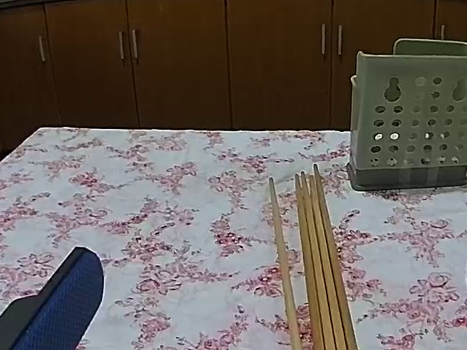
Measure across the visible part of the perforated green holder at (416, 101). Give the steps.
True size ≈ 15.8 cm
Edge pixels: (416, 187), (422, 39)
Size in pixels = √((422 - 416)² + (187 - 39)²) = 148 px
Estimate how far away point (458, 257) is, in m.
0.341
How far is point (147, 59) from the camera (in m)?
1.625
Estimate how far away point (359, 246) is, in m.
0.362
